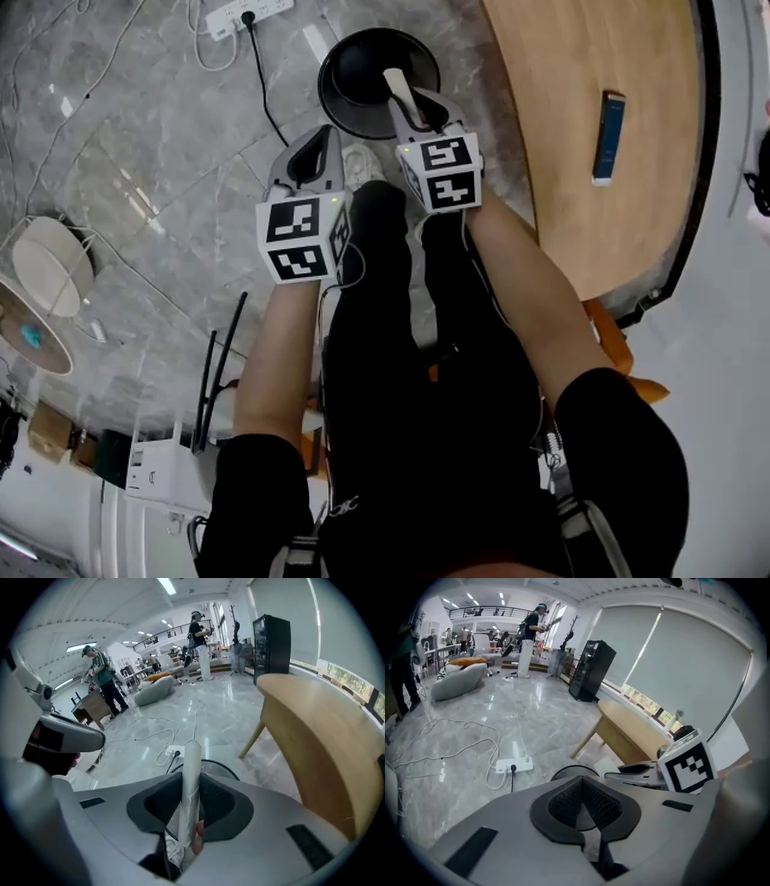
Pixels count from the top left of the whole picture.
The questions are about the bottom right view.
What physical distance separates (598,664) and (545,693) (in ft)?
3.149

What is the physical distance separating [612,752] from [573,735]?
44.2 cm

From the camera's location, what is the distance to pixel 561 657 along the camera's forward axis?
75.23 inches

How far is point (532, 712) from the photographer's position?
902mm

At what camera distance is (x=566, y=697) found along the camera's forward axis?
59.62 inches

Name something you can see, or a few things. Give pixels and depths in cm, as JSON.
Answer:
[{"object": "power strip", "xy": [523, 765], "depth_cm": 47.3}]

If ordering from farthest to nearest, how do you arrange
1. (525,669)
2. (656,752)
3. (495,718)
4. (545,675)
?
(545,675) > (525,669) > (495,718) > (656,752)

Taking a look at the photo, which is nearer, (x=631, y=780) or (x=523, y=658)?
(x=631, y=780)

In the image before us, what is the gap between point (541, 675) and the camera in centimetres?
217.6

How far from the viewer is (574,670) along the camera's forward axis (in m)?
2.251

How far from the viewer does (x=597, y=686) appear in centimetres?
156.2

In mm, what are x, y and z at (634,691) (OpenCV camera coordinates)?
(1006, -716, 1463)

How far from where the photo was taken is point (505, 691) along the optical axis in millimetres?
1003

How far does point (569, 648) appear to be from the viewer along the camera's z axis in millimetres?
2218

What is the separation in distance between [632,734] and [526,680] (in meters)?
2.034

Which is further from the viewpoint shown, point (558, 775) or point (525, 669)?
point (525, 669)

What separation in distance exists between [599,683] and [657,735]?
4.584ft

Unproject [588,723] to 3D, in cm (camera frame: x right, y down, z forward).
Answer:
(10.3, -9.3, 114.5)
